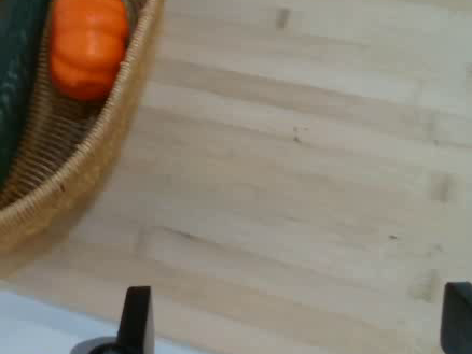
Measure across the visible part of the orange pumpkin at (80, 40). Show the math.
Real span ~ 5.2 cm
Opposite edges: (51, 40), (125, 42)
Span in pixels = sqrt((125 - 51)**2 + (42 - 40)**2) = 74 px
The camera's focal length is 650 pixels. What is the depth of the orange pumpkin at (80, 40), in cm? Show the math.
Depth = focal length * real span / span in pixels = 650 * 5.2 / 74 = 45.7 cm
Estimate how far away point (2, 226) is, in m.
0.402
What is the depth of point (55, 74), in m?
0.469
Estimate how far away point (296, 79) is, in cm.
49.6
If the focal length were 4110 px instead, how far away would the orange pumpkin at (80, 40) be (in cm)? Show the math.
Depth = focal length * real span / span in pixels = 4110 * 5.2 / 74 = 288.8 cm
